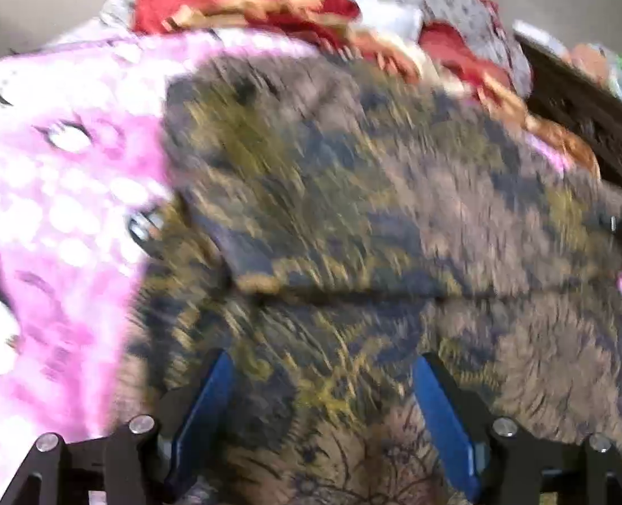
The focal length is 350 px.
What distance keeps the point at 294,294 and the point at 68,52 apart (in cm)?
32.4

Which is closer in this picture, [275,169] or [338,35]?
[275,169]

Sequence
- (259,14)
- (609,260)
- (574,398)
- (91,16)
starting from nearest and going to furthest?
(574,398), (609,260), (259,14), (91,16)

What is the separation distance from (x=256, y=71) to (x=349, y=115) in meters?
0.08

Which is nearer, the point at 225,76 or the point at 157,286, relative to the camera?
the point at 157,286

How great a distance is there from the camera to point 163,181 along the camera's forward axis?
18.8cm

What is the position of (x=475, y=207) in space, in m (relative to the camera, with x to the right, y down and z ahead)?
(0.126, -0.036, 0.244)

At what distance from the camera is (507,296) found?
0.20 meters

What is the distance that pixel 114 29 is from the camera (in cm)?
59.1

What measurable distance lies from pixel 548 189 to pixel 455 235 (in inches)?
6.51

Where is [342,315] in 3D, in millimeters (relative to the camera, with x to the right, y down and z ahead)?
(15, 29, 159)

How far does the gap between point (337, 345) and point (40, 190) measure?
0.18 meters

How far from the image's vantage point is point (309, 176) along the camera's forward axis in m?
0.21

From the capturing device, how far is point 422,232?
211 millimetres

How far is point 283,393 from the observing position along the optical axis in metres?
0.13

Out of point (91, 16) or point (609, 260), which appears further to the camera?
point (91, 16)

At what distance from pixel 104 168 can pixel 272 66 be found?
0.15 m

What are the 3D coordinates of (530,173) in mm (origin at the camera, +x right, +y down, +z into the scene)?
(219, -82, 290)

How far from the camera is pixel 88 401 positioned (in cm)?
10.0

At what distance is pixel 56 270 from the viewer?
12.7 cm

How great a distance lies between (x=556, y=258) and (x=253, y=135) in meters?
0.26

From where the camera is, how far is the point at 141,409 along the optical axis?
0.329 ft

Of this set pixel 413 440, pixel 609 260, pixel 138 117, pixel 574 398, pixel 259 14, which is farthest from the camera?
pixel 259 14
